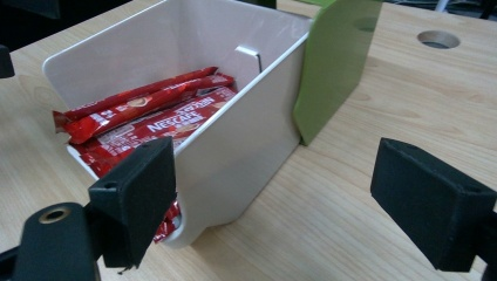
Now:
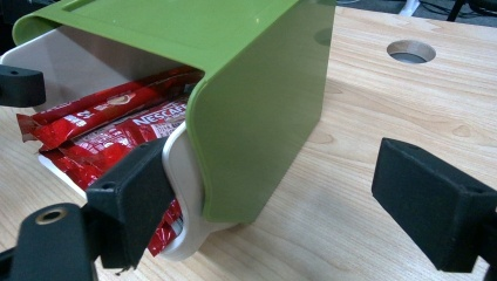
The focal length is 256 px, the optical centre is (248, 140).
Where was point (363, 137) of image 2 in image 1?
[394, 98]
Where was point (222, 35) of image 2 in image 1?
out of view
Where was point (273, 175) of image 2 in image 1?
[326, 111]
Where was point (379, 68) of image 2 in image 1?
[409, 50]
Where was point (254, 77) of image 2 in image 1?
[339, 21]
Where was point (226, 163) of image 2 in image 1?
[313, 77]
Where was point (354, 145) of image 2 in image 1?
[386, 103]
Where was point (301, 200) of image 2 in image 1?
[344, 135]
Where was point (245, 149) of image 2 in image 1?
[322, 74]
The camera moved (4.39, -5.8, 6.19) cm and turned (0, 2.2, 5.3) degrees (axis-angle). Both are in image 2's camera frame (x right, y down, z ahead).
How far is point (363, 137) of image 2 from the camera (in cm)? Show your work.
In image 1: (394, 98)
Lens distortion: small
Corrected for the turn = (394, 98) rotated by (0, -2.2, -5.3) degrees = (377, 86)
Parallax in y = 86 - 137 = -51 px
Pixels from centre = 86 - 140 = -54 px
Depth = (focal length * move down - pixels from centre * move ahead) / parallax = (256 * (-5.8) - (-54) * 6.19) / (-51) = (-1484.8 - (-334.26)) / (-51) = -1150.54 / (-51) = 22.6 cm
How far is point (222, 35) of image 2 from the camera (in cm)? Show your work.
In image 1: out of view, so can't triangulate
Estimated depth ≈ 10.7 cm
